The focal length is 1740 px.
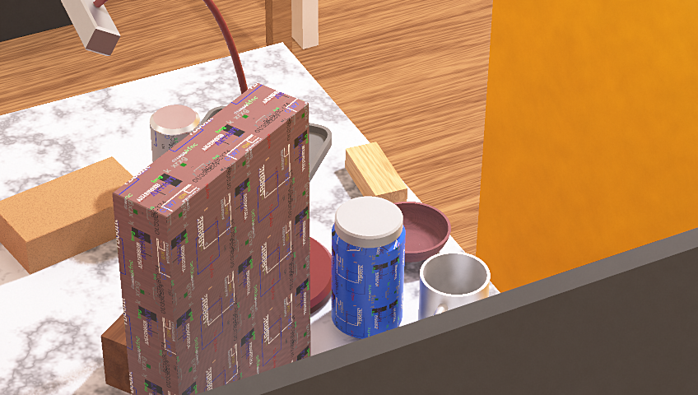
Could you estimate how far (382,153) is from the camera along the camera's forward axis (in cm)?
196.2

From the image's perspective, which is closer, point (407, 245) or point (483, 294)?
point (483, 294)

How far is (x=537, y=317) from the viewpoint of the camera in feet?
4.306

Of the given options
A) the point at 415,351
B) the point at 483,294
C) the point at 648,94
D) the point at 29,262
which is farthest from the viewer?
the point at 648,94

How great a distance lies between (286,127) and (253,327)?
200mm

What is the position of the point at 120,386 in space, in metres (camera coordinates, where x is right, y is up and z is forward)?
(-0.222, -0.183, 1.691)

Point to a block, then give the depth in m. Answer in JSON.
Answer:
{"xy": [374, 173], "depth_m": 1.932}

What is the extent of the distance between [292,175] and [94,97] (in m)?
0.607

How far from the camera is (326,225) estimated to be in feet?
6.239

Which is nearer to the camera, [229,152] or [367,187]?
[229,152]

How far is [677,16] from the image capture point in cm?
194.6

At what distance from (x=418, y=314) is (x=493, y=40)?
2.359 ft

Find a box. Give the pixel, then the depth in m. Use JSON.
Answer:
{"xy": [219, 250], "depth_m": 1.490}

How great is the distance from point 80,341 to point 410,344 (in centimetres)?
58.0

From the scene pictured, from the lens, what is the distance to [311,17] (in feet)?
12.196

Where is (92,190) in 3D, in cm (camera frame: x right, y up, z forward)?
(-27.6, 0.8, 187.4)

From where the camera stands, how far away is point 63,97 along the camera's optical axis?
3608mm

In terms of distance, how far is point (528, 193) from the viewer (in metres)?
2.394

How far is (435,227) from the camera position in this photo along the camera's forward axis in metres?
1.876
